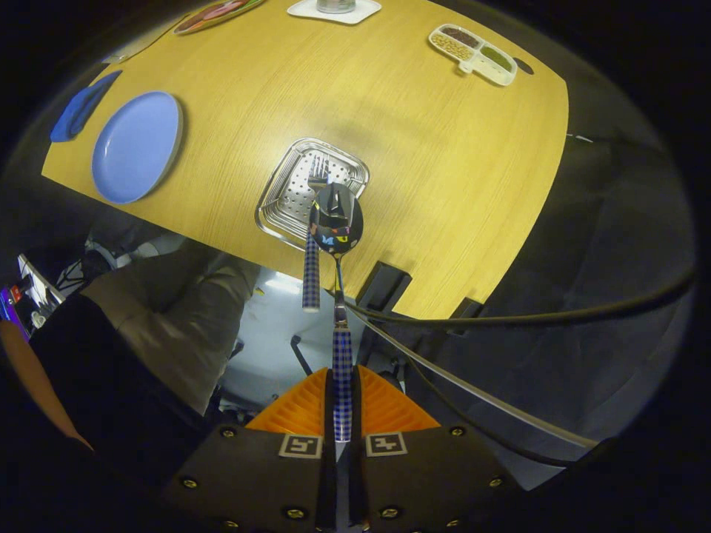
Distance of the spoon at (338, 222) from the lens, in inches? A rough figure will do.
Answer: 7
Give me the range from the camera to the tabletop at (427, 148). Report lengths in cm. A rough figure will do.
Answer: 27
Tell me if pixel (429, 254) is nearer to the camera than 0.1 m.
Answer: no
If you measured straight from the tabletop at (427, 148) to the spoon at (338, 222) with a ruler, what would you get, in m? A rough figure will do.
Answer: 0.20
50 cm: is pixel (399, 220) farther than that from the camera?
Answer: no
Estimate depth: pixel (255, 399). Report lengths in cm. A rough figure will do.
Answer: 154
